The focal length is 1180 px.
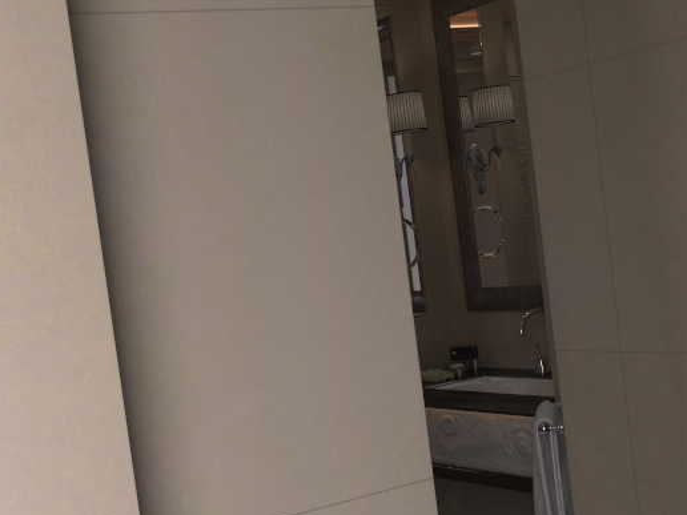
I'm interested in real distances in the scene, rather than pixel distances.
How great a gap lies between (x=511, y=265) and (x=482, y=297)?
0.22 metres

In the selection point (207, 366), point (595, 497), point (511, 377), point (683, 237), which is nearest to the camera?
point (207, 366)

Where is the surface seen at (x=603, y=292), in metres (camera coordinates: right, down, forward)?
(0.58, 0.08, 2.68)

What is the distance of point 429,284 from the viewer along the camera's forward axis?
16.8 feet

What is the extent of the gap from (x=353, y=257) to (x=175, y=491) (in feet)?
1.27

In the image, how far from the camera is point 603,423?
273 centimetres

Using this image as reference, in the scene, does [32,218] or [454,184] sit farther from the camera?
[454,184]

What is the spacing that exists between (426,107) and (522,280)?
89 cm

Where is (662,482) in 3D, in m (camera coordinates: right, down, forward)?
(0.69, 0.49, 2.60)

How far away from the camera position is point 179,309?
4.60ft

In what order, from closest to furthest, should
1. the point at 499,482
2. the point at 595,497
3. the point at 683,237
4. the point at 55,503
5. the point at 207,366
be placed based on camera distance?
the point at 55,503 → the point at 207,366 → the point at 683,237 → the point at 595,497 → the point at 499,482

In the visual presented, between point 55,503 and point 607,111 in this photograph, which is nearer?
point 55,503

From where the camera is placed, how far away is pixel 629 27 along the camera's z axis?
2.54m

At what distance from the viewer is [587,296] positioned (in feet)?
8.93

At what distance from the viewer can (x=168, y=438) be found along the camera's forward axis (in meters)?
1.38

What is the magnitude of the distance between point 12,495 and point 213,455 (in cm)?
31

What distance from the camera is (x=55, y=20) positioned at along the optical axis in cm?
122

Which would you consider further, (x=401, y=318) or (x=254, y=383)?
(x=401, y=318)

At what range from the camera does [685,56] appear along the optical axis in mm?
2437

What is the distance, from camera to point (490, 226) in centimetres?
491

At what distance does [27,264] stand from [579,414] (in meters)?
1.85

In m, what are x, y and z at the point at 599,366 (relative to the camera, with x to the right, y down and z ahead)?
(0.58, 0.25, 2.72)

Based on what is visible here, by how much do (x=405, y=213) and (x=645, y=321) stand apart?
251cm
